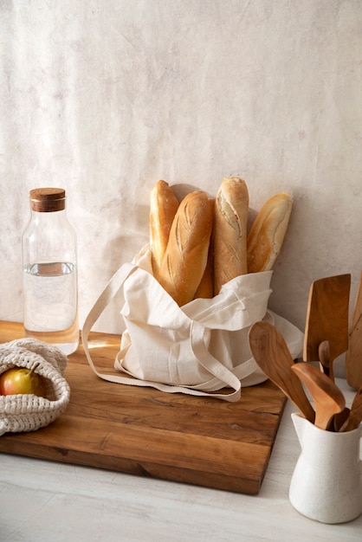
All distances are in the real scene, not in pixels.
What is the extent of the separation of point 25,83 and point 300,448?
0.79 meters

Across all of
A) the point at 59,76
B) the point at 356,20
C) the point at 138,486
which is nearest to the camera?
the point at 138,486

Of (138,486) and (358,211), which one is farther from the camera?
(358,211)

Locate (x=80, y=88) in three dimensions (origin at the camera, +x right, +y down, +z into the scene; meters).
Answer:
(-0.18, -0.32, 1.14)

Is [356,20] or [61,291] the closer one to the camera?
[356,20]

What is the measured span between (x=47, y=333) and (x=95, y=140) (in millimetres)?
357

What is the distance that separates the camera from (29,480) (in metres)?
0.82

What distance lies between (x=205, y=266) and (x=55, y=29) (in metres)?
0.49

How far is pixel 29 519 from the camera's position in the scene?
2.43 ft

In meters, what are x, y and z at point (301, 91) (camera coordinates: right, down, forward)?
(0.19, -0.29, 1.03)

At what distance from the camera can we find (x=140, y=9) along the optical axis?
42.3 inches

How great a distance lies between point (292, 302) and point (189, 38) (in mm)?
477

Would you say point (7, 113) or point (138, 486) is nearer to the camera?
point (138, 486)

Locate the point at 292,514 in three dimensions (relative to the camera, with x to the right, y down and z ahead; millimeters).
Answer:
(130, 284, 756)

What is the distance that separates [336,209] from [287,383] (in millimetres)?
395

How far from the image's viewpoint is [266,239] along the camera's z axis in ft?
3.49

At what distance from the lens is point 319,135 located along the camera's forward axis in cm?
104

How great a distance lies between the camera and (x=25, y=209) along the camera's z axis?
1.25 meters

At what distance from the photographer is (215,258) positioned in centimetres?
106

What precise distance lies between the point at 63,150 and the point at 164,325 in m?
0.40

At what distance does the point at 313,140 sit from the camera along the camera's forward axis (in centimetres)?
104

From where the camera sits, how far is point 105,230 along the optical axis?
121cm

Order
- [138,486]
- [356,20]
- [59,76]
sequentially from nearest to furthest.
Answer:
[138,486], [356,20], [59,76]
